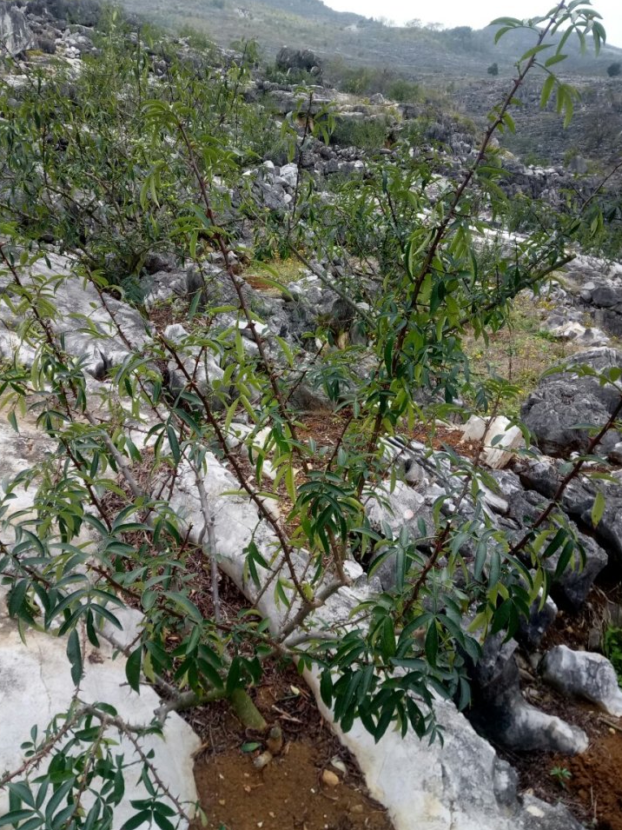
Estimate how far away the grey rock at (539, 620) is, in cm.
312.3
